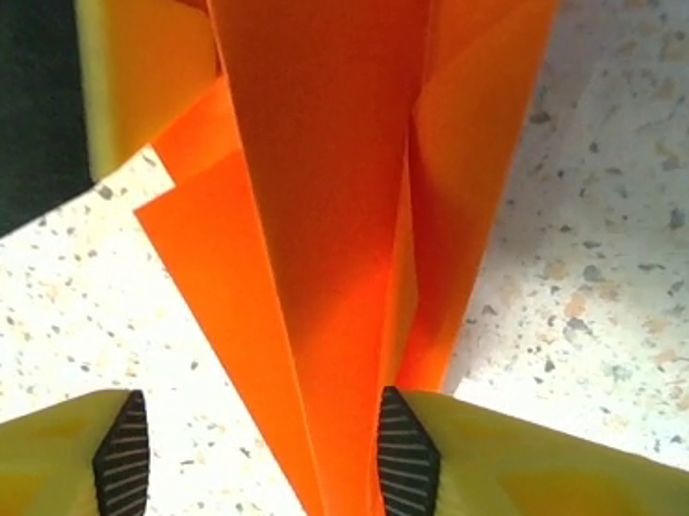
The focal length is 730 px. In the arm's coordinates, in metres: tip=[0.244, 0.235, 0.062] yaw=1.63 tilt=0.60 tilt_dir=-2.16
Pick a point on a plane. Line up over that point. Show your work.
Plane: at (344, 77)
Going straight down, the gripper lands at: (356, 343)
Error right in the picture ≈ 0.001 m
Error up in the picture ≈ 0.045 m
Picture right, in the arm's axes = (cos(yaw), sin(yaw)) = (cos(1.63), sin(1.63)) = (-0.059, 0.998)
Picture up, in the arm's axes = (-sin(yaw), cos(yaw)) = (-0.998, -0.059)
Move = error right * picture right + error up * picture up = 0.001 * (-0.059, 0.998) + 0.045 * (-0.998, -0.059) = (-0.045, -0.002) m
Target = tip + move = (0.244, 0.235) + (-0.045, -0.002) = (0.199, 0.233) m
Length of the move = sqrt((-0.045)^2 + (-0.002)^2) = 0.045 m
Lined up already (within 0.02 m)? 0.045 >= 0.02, so no
